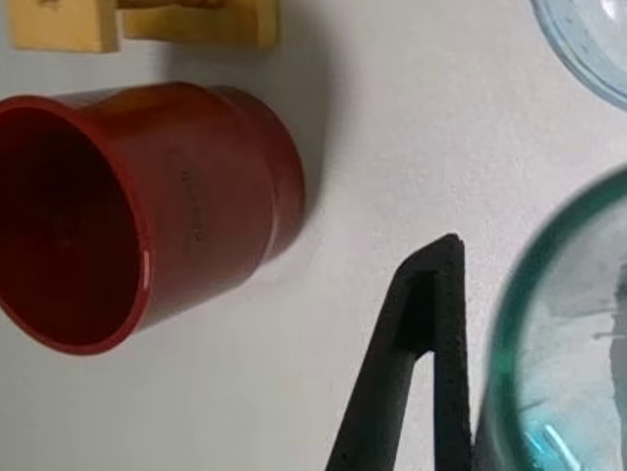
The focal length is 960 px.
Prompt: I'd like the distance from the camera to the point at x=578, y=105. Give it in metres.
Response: 0.296 metres

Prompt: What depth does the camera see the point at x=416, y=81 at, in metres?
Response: 0.327 metres

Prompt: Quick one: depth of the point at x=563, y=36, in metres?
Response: 0.287 metres

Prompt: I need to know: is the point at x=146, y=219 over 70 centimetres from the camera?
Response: No

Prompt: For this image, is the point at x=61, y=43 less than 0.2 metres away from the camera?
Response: No

